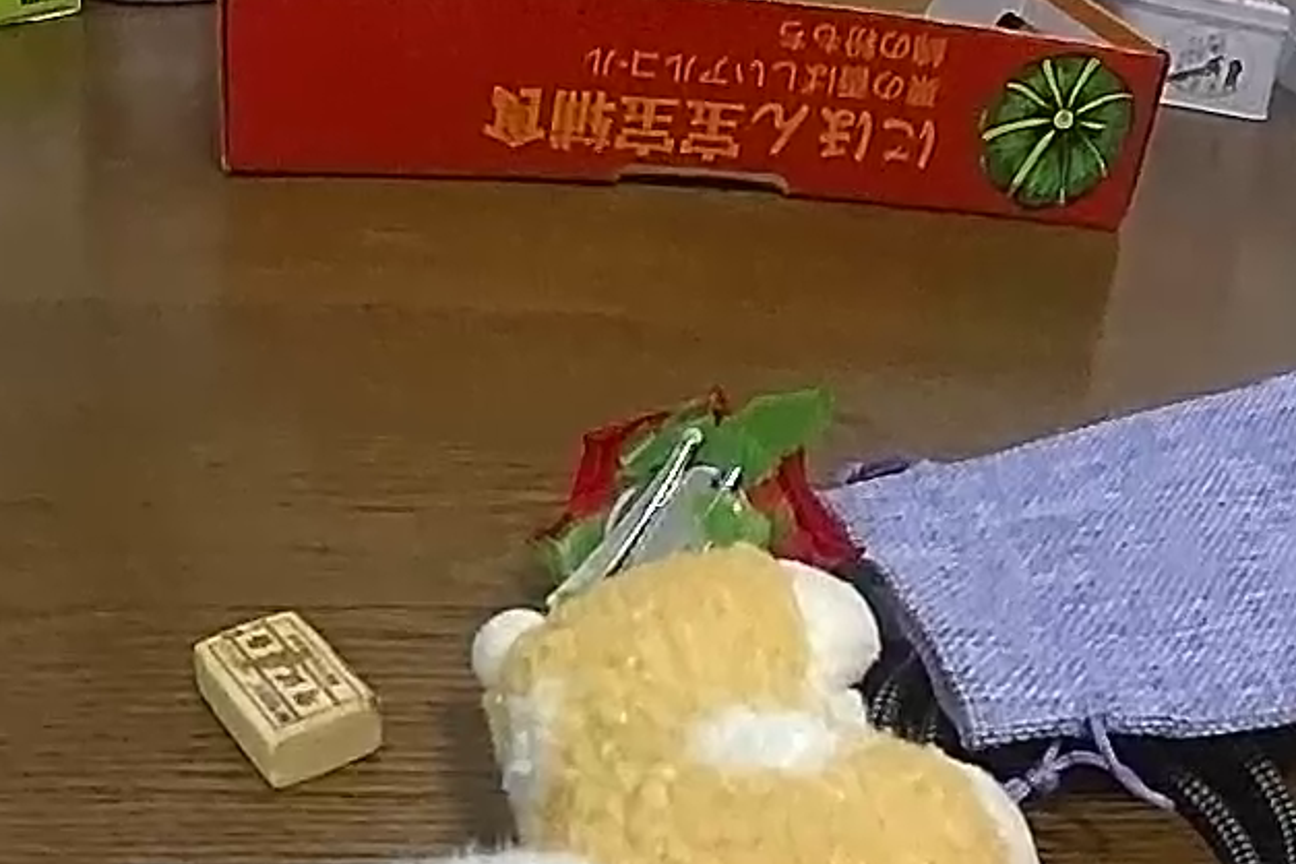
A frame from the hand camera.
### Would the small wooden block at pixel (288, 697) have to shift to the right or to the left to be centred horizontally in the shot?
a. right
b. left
a

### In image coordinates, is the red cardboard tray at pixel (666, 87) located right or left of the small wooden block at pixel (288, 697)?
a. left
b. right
b

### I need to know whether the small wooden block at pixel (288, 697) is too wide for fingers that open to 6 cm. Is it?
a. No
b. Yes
a

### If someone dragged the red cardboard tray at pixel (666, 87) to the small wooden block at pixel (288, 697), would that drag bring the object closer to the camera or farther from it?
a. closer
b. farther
a

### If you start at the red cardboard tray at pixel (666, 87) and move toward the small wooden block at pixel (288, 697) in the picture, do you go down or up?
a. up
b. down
b

